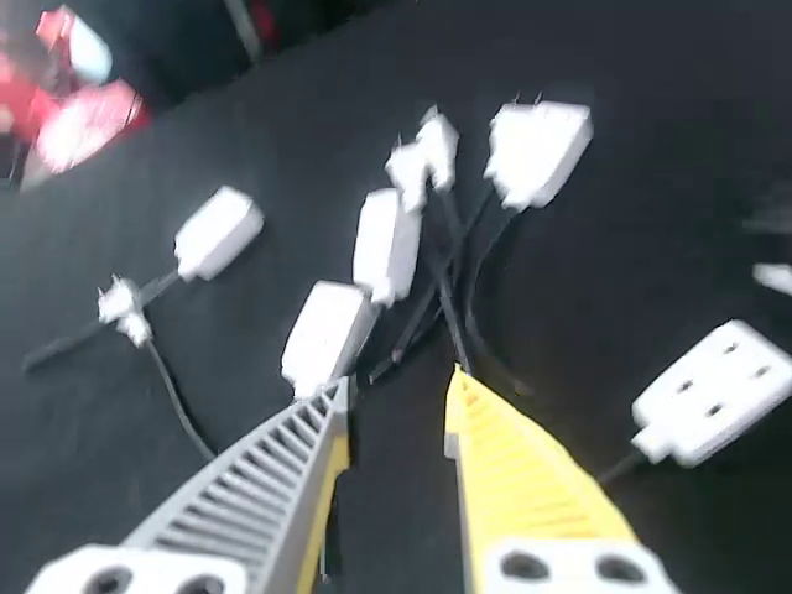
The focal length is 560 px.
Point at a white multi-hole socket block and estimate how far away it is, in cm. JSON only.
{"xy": [713, 390], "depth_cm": 20.2}
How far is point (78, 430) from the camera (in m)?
0.315
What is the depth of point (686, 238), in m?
0.257
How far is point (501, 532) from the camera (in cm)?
8.3
